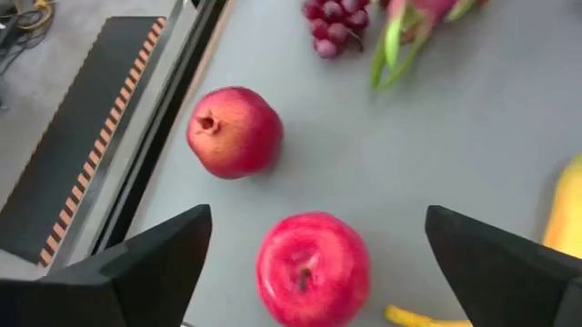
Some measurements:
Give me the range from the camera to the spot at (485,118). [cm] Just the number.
22.9
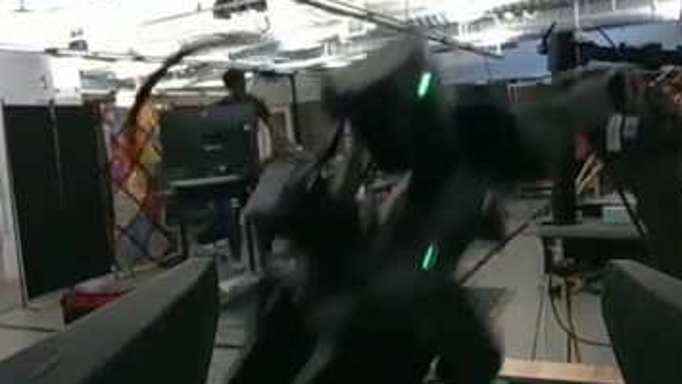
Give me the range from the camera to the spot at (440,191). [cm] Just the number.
33.6
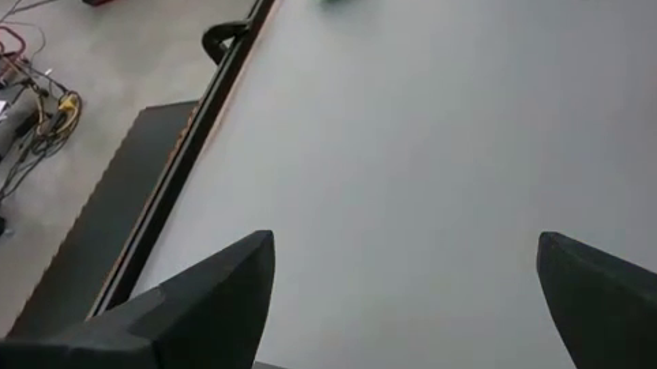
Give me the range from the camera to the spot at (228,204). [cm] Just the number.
47.8
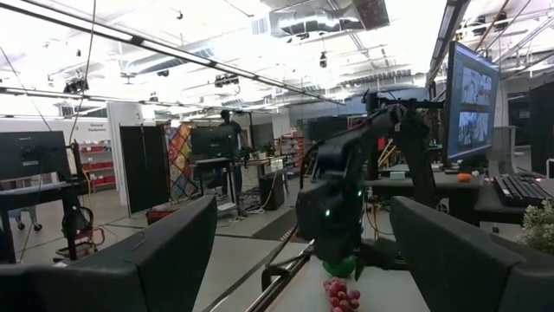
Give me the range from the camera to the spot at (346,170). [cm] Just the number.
45.2
